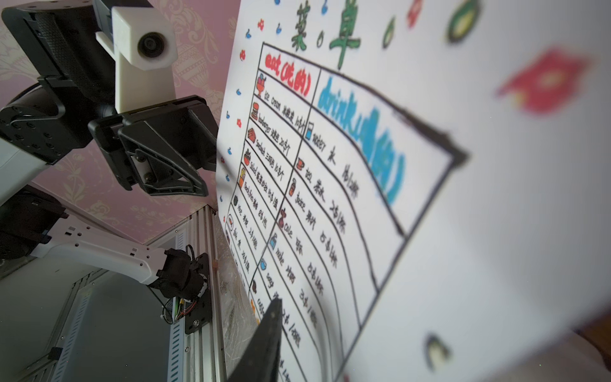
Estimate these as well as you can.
- Estimate the distance that separates the surface at column 334, row 90 and the surface at column 181, row 19. I need it in cm. Leave out the unit.
= 64.8
- In three-dimensional space, how far apart are the surface at column 77, row 122 and the surface at column 70, row 284, in cm? Leave out the unit.
= 97.0
- I'm trying to figure out how much farther back the surface at column 203, row 107 is than the surface at column 334, row 90. Any idea, in cm? Leave out the unit.
= 14.0
- Is the surface at column 181, row 19 nearer to the point the photo was taken from than the surface at column 70, row 284?
= Yep
- What depth does the camera see the surface at column 268, row 289 at, in cm? Leave out the unit.
= 13.1
- Is the surface at column 77, row 122 nearer the camera than the surface at column 249, row 216, or is it the reverse?
= surface at column 249, row 216
